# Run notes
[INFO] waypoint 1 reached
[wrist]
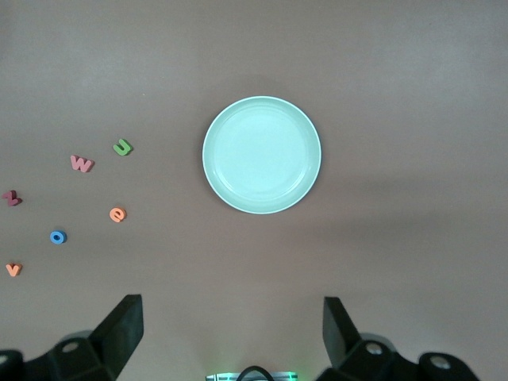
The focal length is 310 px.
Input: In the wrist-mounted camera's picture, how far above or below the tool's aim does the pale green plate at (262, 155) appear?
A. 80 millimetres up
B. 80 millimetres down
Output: A. 80 millimetres up
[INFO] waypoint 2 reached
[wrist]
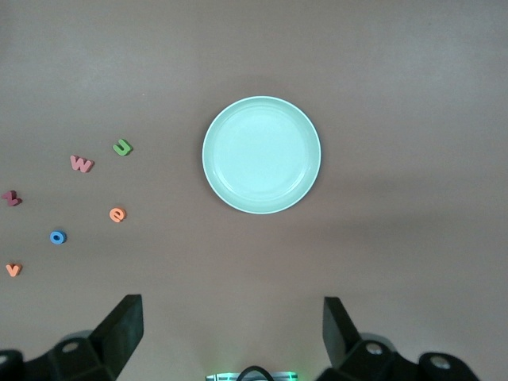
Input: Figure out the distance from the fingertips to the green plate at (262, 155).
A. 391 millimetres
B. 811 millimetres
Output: A. 391 millimetres
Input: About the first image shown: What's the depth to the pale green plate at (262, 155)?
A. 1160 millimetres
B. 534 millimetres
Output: B. 534 millimetres
